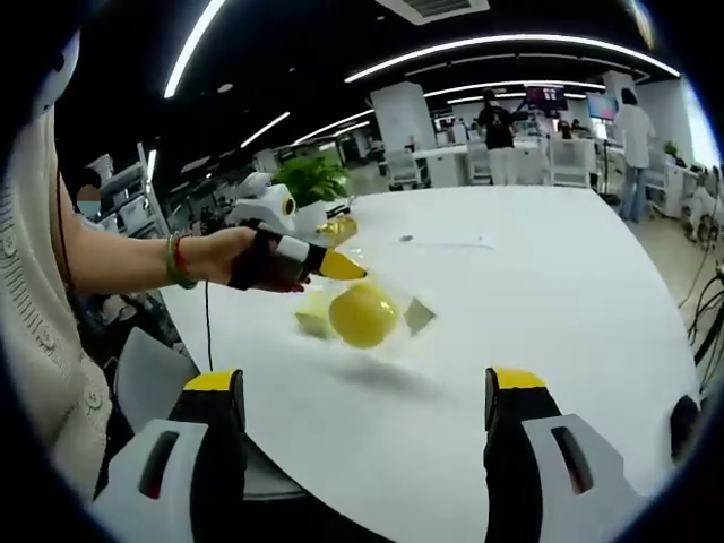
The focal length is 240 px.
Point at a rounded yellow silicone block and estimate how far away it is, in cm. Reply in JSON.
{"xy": [363, 313], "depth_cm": 25.4}
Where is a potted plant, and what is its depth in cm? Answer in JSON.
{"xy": [312, 180], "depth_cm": 84.9}
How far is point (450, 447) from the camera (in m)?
0.185
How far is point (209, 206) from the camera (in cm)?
488.9
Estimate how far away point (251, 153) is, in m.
5.029
